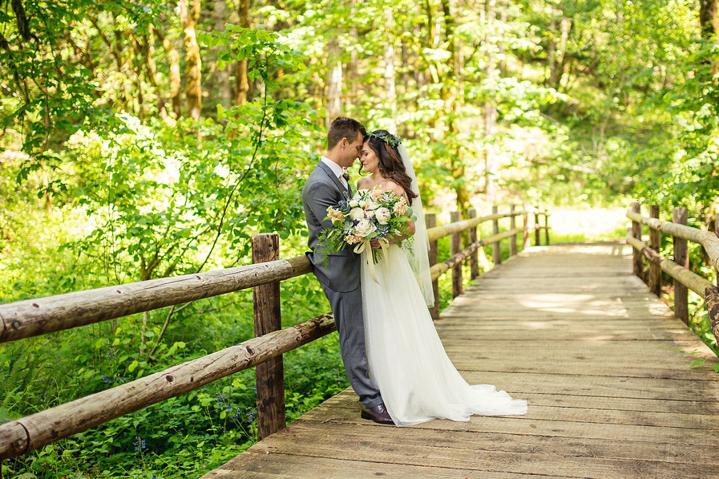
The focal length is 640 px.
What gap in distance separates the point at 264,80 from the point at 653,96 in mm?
5766

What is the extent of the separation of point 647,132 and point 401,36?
1845 centimetres

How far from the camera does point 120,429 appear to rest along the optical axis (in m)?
4.82

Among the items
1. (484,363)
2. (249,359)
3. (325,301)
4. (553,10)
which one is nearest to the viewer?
(249,359)

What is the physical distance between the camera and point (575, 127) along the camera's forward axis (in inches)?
1156

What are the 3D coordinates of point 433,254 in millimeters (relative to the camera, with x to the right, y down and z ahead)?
(805, 166, 6956)

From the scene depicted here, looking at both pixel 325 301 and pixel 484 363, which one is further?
pixel 325 301

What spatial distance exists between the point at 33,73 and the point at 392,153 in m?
3.90

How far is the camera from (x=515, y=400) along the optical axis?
428 centimetres

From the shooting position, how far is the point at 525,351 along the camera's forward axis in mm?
5809

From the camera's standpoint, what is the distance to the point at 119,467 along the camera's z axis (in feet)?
13.8

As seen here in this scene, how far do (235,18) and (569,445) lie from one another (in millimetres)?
21379

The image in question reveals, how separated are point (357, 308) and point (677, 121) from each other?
38.4 feet

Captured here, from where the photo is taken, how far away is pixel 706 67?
24.2ft

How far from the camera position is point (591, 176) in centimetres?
2661

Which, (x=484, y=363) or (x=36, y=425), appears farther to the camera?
(x=484, y=363)

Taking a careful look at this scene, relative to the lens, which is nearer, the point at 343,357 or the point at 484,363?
the point at 343,357

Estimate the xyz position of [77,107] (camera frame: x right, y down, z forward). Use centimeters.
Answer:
(-265, -124, 612)

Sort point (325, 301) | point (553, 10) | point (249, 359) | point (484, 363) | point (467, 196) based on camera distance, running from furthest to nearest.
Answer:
point (553, 10), point (467, 196), point (325, 301), point (484, 363), point (249, 359)

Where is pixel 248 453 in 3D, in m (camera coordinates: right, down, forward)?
(-0.62, 1.20, 3.62)

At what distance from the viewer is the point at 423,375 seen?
406 centimetres

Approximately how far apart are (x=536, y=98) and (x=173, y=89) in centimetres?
773

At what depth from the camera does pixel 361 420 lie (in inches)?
161
